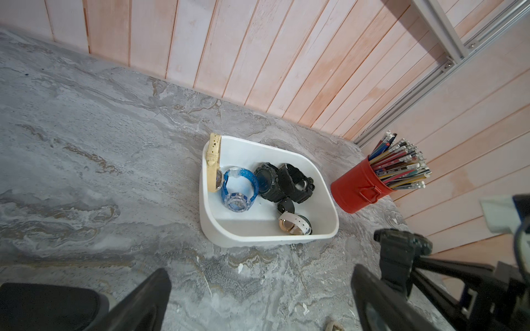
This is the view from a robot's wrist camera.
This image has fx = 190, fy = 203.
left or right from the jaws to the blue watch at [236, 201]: Left.
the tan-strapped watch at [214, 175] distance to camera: 263 mm.
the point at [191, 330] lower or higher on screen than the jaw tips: Lower.
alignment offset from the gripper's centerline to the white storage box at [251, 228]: 15 mm to the left, 129 mm down.
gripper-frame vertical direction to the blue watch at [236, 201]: Down.
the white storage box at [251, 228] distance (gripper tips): 211 mm.
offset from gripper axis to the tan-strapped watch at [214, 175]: 65 mm to the left, 38 mm down.
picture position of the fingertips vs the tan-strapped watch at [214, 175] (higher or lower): Lower.
